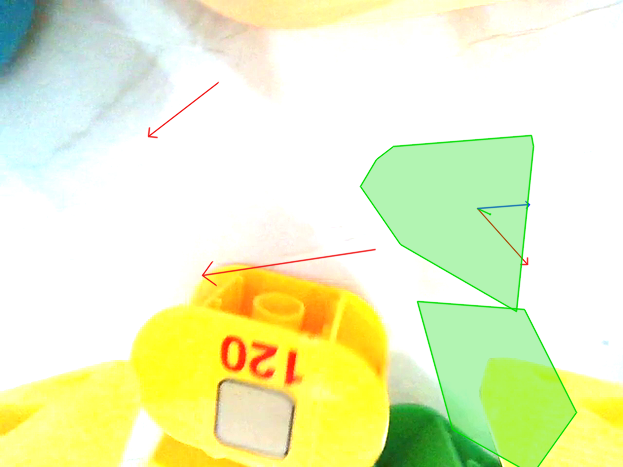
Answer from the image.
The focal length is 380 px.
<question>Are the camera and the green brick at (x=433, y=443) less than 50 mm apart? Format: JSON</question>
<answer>{"answer": false}</answer>
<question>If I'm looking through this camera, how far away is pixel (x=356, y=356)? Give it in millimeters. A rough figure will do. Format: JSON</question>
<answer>{"answer_mm": 85}</answer>
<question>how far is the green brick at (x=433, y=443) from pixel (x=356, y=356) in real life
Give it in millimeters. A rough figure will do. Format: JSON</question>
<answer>{"answer_mm": 56}</answer>
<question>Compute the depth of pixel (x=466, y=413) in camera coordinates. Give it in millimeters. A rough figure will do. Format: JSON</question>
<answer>{"answer_mm": 128}</answer>
